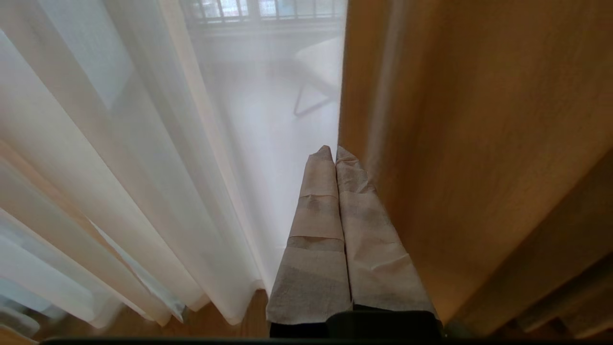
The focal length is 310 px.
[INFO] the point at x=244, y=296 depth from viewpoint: 110 centimetres
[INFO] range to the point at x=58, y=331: 110 centimetres
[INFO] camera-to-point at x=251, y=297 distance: 113 centimetres
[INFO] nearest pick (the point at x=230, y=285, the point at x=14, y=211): The point at x=14, y=211
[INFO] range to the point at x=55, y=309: 109 centimetres
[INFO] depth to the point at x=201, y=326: 107 centimetres
